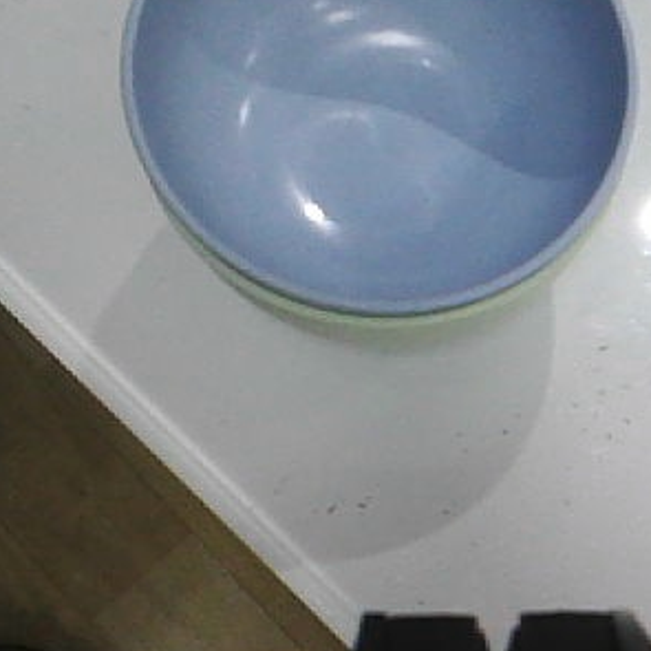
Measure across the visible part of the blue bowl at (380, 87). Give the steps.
True size: about 13.2 cm
Opposite edges: (126, 107), (630, 107)
Size in pixels = 630 - 126 = 504 px
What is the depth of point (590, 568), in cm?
31.9
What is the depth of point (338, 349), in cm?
33.9
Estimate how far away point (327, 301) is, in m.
0.273
